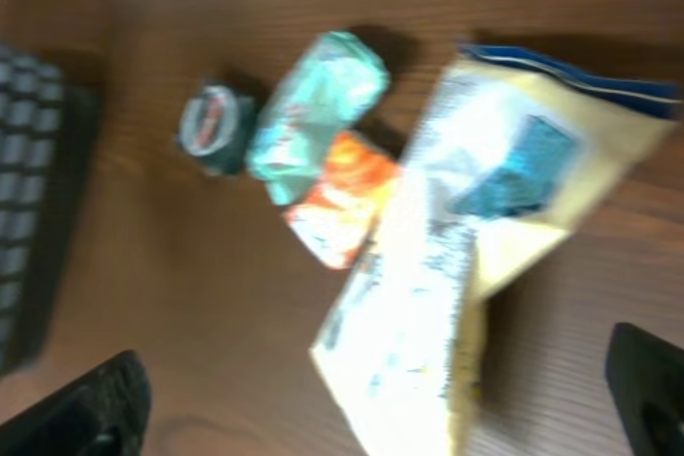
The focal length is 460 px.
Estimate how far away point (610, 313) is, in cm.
21.5
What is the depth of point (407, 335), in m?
0.183
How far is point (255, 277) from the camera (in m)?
0.338
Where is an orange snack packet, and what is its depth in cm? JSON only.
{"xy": [331, 220], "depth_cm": 26.8}
